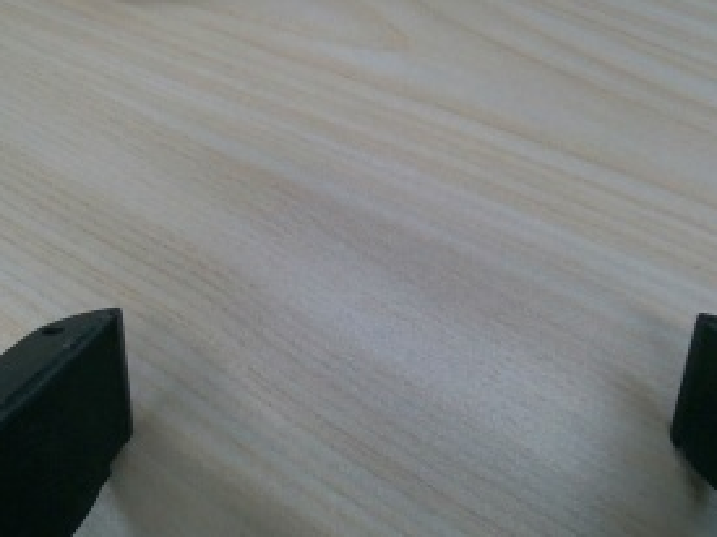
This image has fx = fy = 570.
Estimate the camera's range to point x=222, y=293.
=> 12.4cm
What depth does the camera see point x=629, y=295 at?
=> 12.3cm
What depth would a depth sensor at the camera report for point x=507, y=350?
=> 11.8cm
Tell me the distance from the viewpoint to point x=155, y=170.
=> 13.9cm
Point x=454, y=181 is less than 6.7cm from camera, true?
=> no
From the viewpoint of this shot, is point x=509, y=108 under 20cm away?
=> yes
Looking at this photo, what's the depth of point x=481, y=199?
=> 13.5cm
